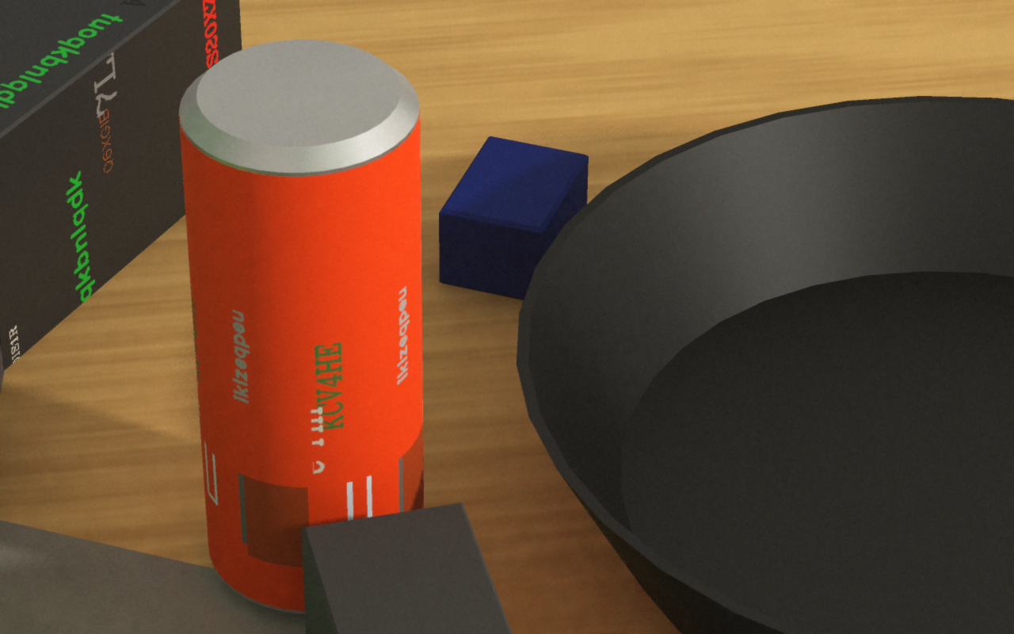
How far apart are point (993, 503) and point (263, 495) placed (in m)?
0.19

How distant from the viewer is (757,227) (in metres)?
0.79

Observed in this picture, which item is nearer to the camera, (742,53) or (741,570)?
(741,570)

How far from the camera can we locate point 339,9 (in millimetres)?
925

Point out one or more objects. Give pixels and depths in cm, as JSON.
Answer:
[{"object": "can", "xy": [303, 300], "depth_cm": 62.8}]

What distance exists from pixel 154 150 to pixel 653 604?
0.21m

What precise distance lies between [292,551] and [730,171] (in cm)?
18.4

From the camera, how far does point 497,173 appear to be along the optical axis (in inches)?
31.51

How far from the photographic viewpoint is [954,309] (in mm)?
786

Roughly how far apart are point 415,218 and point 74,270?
0.571 ft

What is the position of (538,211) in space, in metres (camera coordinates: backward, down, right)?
(-0.785, -0.029, 0.009)

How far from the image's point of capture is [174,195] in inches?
32.20

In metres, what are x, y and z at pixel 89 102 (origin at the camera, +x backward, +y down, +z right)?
(-0.764, -0.057, -0.112)

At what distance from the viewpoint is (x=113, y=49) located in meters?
0.77

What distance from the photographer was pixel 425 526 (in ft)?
2.12

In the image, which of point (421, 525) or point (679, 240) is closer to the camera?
point (421, 525)

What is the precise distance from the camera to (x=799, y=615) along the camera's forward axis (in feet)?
2.24

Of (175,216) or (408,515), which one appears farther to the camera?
(175,216)
